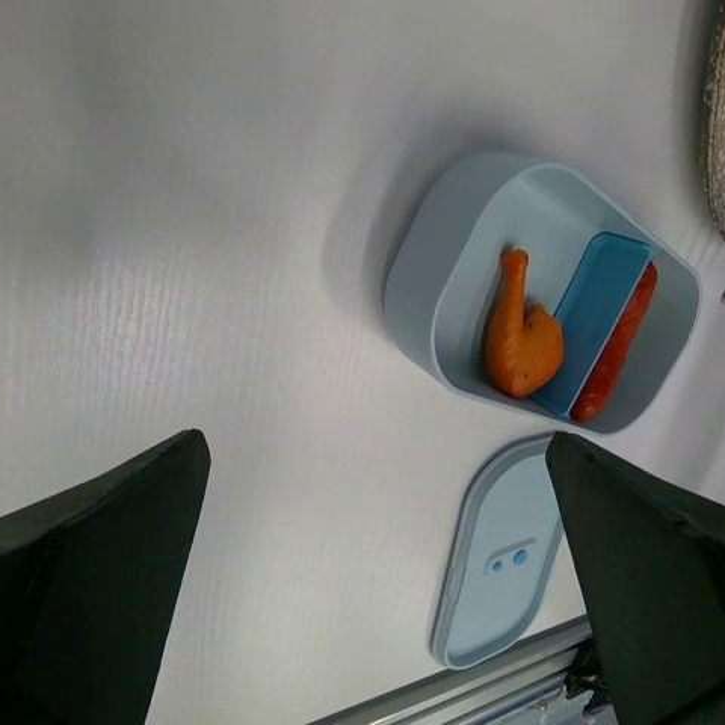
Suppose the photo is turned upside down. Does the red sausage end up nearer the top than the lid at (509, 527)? No
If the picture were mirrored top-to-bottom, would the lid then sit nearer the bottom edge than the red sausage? No
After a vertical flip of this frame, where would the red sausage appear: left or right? Right
